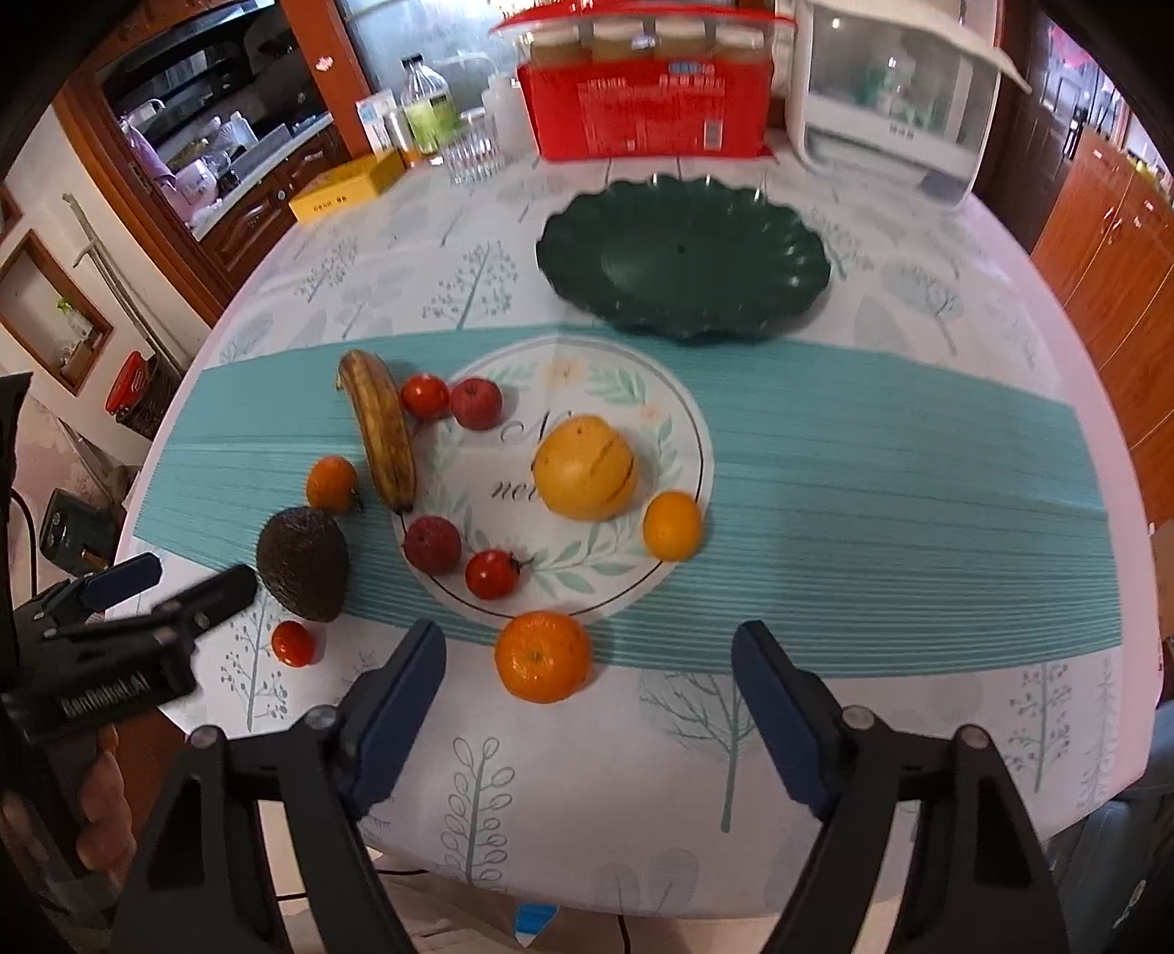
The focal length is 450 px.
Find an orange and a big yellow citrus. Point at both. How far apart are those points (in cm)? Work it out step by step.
Orange: at (544, 655), depth ~ 19.2 cm
Big yellow citrus: at (585, 468), depth ~ 21.0 cm
Gap in the image plane ~ 8.6 cm
Depth gap = 21.0 - 19.2 = 1.8 cm
Distance = sqrt(gap in the image plane**2 + depth gap**2) = sqrt(8.6**2 + 1.8**2) = 8.8 cm
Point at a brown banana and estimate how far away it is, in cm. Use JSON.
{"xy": [382, 433], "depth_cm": 25.1}
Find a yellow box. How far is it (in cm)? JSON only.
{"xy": [345, 191], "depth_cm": 47.7}
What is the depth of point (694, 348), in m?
0.293
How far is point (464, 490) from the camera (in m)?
0.270
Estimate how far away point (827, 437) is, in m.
0.253
